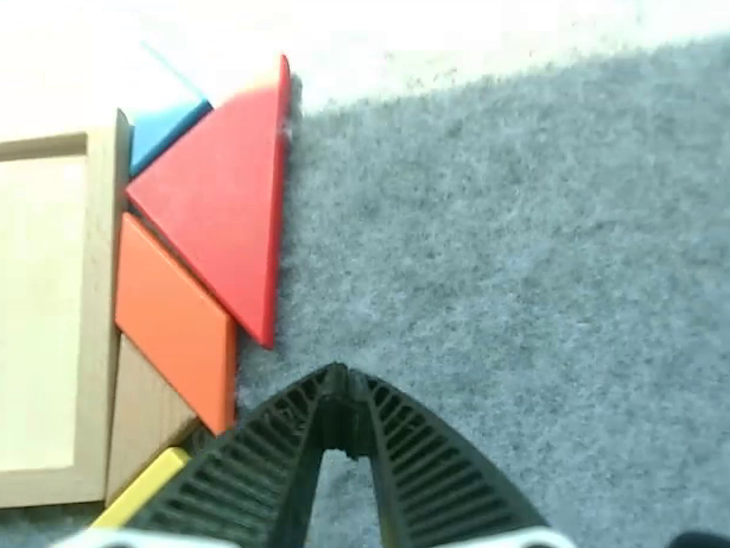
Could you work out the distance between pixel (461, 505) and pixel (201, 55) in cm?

Measured in 3D, the distance from pixel (461, 505) to pixel (201, 55) is 17.1 cm.

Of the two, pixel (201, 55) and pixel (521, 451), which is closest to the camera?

Measured from the camera, the closer of pixel (201, 55) and pixel (521, 451) is pixel (521, 451).

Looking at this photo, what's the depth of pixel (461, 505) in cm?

The distance from the camera to pixel (461, 505) is 8.5 cm.

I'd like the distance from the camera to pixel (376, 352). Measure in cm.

The range from the camera to pixel (376, 352) is 16.2 cm.

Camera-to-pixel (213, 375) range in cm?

In this image, the depth of pixel (213, 375) is roughly 15.3 cm.

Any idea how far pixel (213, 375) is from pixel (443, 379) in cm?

The straight-line distance between pixel (213, 375) and pixel (443, 379) is 6.7 cm.

